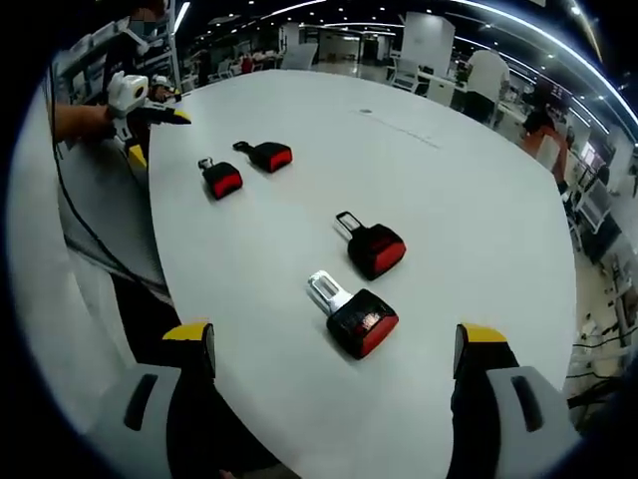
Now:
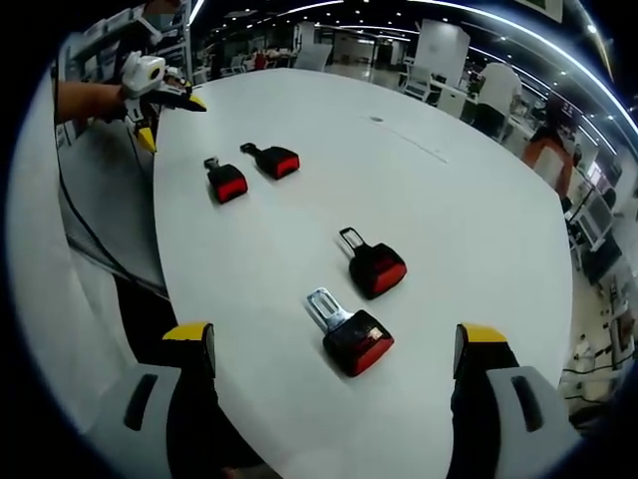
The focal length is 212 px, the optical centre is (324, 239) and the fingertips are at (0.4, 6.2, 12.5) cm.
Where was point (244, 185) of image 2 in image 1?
[239, 180]
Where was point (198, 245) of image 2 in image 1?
[197, 241]
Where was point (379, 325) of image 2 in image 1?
[382, 303]
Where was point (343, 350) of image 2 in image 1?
[347, 332]
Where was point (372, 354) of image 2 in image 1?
[377, 334]
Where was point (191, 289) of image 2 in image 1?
[191, 284]
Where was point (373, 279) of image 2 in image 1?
[372, 259]
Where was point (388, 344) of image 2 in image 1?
[393, 322]
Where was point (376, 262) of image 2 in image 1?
[374, 243]
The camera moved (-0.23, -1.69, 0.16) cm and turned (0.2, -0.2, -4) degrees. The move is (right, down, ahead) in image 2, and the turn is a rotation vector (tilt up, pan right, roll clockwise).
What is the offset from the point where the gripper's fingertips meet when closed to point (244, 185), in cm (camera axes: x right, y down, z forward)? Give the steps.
In image 1: (239, 180)
Lens distortion: too large to triangulate
Depth: about 29.8 cm
Right of the camera: about -12.2 cm
Down from the camera: about -8.2 cm
Offset = (right, down, depth) - fingertips = (-12.2, -8.2, 29.8) - (0.4, 6.2, 12.5) = (-12.6, -14.4, 17.3) cm
Between the fingers? no
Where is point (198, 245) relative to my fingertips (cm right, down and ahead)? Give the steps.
In image 1: (197, 241)
Lens distortion: too large to triangulate
Depth: about 24.0 cm
Right of the camera: about -16.3 cm
Down from the camera: about 0.9 cm
Offset = (right, down, depth) - fingertips = (-16.3, 0.9, 24.0) - (0.4, 6.2, 12.5) = (-16.7, -5.3, 11.5) cm
Between the fingers? no
